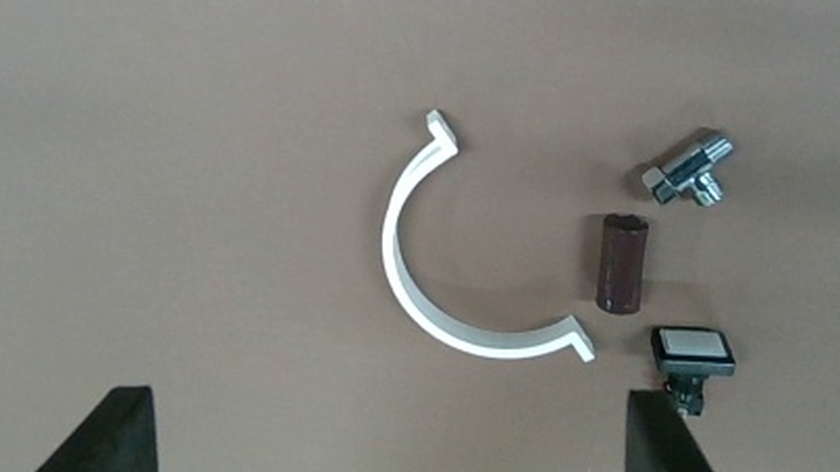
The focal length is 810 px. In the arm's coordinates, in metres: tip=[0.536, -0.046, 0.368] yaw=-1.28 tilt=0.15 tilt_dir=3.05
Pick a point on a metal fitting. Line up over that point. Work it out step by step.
Metal fitting: pixel (680, 175)
Going straight down, the gripper lands at: (457, 98)
Gap right in the picture ≈ 0.143 m
Gap up in the picture ≈ -0.049 m
Picture right, in the arm's axes = (cos(yaw), sin(yaw)) = (cos(-1.28), sin(-1.28)) = (0.287, -0.958)
Picture up, in the arm's axes = (-sin(yaw), cos(yaw)) = (0.958, 0.287)
Move = gap right × picture right + gap up × picture up = 0.143 × (0.287, -0.958) + (-0.049) × (0.958, 0.287) = (-0.006, -0.151) m
Target = tip + move = (0.536, -0.046) + (-0.006, -0.151) = (0.530, -0.197) m
Length of the move = √((-0.006)² + (-0.151)²) = 0.151 m
Lined up before the move (within 0.02 m)? 0.151 ≥ 0.02, so no
